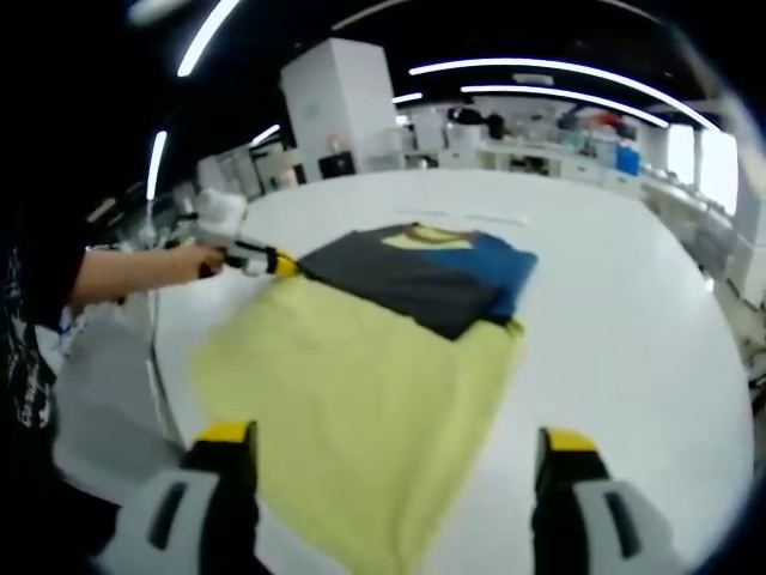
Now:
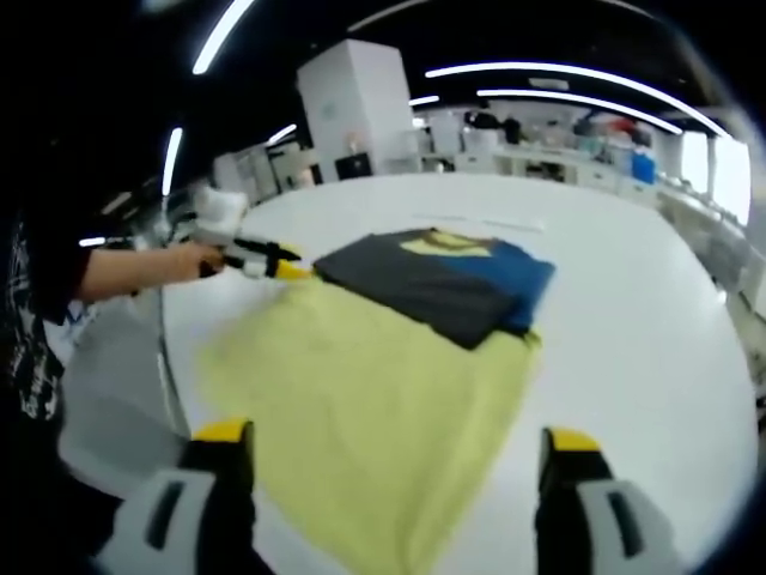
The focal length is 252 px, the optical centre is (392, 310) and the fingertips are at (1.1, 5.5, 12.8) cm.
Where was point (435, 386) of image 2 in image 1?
[418, 377]
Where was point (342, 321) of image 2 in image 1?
[326, 317]
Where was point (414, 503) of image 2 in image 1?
[402, 497]
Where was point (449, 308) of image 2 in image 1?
[430, 301]
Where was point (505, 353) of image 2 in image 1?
[488, 343]
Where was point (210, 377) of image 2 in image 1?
[202, 380]
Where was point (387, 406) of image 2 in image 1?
[371, 400]
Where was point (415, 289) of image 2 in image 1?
[396, 284]
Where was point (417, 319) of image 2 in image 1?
[400, 312]
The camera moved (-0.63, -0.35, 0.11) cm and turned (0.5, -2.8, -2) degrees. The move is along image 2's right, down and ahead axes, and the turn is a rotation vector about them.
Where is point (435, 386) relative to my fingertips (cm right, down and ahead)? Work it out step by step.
In image 1: (418, 377)
Lens distortion: small
With the camera's turn undone = (418, 377) rotated by (-0.5, 2.8, 2) degrees = (428, 381)
Parallax in x = 428 - 435 = -7 px, too small to triangulate
Estimated depth ≈ 19.5 cm
Right of the camera ≈ 3.5 cm
Down from the camera ≈ 6.1 cm
From the fingertips = (right, down, depth) - fingertips = (3.5, 6.1, 19.5) - (1.1, 5.5, 12.8) = (2.4, 0.6, 6.7) cm
Would closing now pinch that exact spot? no
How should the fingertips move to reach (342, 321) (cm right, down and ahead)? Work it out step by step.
In image 1: (326, 317)
Lens distortion: small
With the camera's turn undone = (326, 317) rotated by (-0.5, 2.8, 2) degrees = (339, 317)
Parallax in y = 317 - 321 = -4 px, too small to triangulate
Estimated depth ≈ 28.5 cm
Right of the camera = (x - centre x) × depth / focal length = (342 - 392) × 28.5 / 252 = -5.7 cm
Down from the camera = (y - centre y) × depth / focal length = (321 - 310) × 28.5 / 252 = 1.2 cm
From the fingertips = (right, down, depth) - fingertips = (-5.7, 1.2, 28.5) - (1.1, 5.5, 12.8) = (-6.8, -4.3, 15.7) cm
Would closing now pinch that exact spot? no
